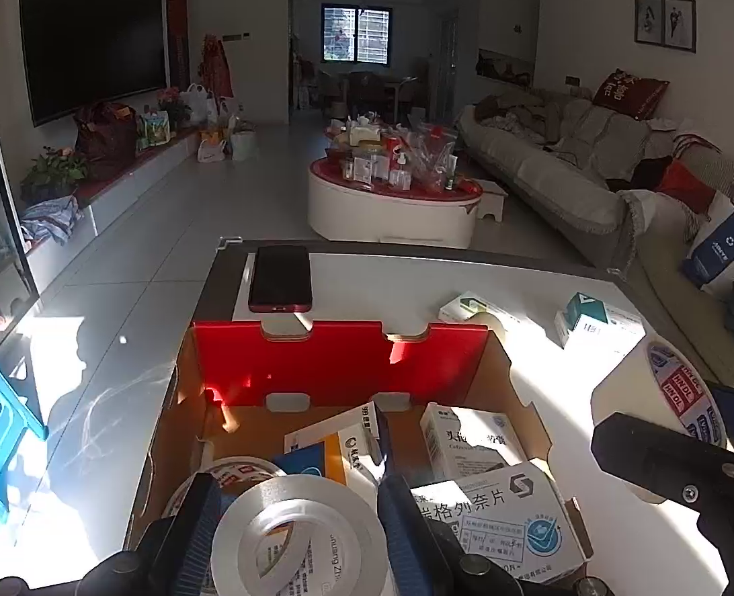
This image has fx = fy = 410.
How much larger is the depth of pixel x=122, y=164 than that of pixel x=396, y=421, in metres? Roughly 1.461 m farther from the camera.
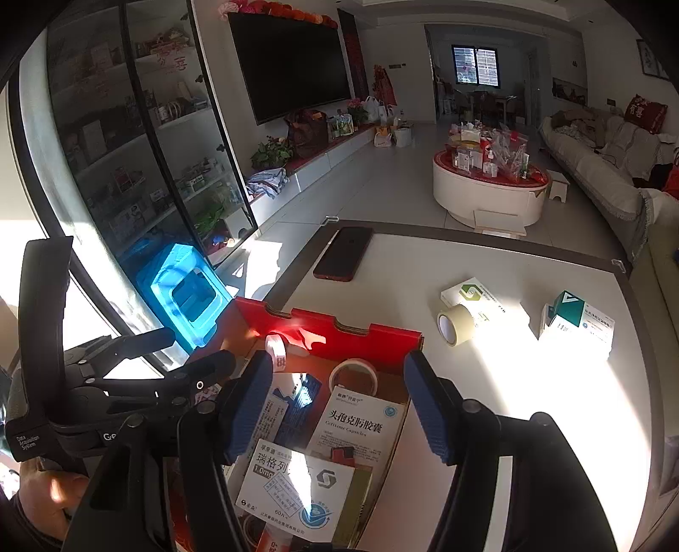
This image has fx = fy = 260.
How much larger is the depth of pixel x=343, y=212 than that of pixel x=338, y=253, in metres? Roughly 1.262 m farther from the camera.
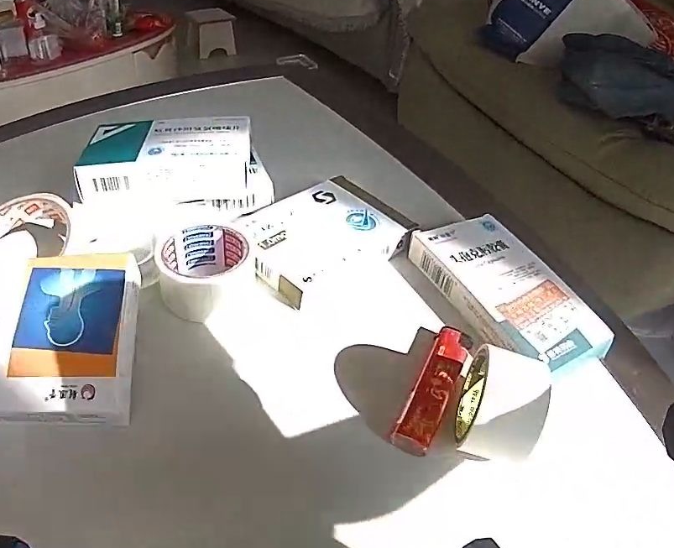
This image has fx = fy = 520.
How much larger is the depth of pixel x=33, y=18 than that of pixel x=198, y=374, in metres? Roughly 0.825 m farther from the camera.
